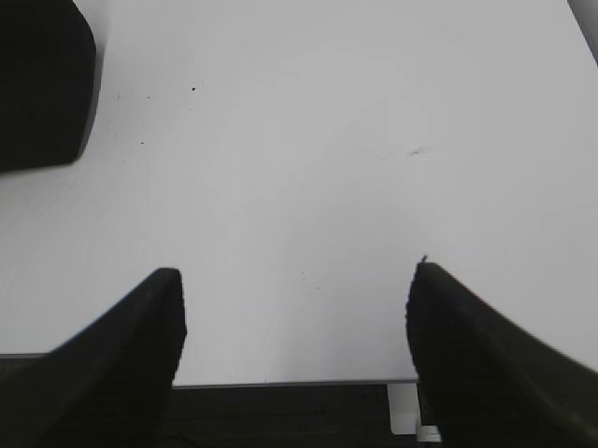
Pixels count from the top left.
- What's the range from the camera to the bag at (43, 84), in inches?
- roughly 14.9 inches
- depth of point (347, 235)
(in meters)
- roughly 0.355 meters
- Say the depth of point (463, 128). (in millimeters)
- roughly 396 millimeters
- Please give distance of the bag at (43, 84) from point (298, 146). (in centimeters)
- roughly 21.6 centimeters
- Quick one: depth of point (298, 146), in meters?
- roughly 0.401 meters
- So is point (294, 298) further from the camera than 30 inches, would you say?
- no
